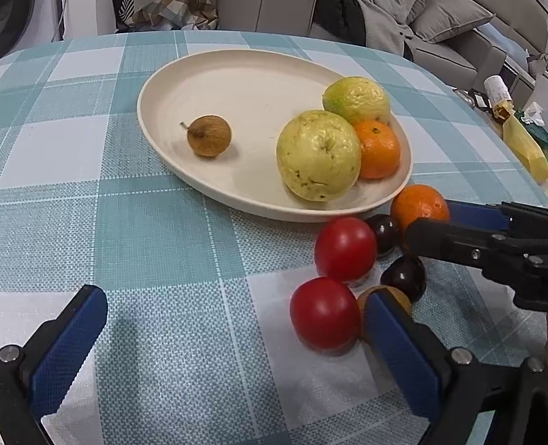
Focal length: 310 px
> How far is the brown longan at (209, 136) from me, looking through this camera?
Its depth is about 17.2 cm.
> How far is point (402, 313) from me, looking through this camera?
Its depth is about 9.6 cm.
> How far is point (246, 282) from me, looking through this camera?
Its depth is about 14.6 cm.
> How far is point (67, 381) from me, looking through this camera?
Its depth is about 6.9 cm.
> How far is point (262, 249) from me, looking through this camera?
Its depth is about 16.0 cm.
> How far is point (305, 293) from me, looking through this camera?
Its depth is about 12.5 cm.
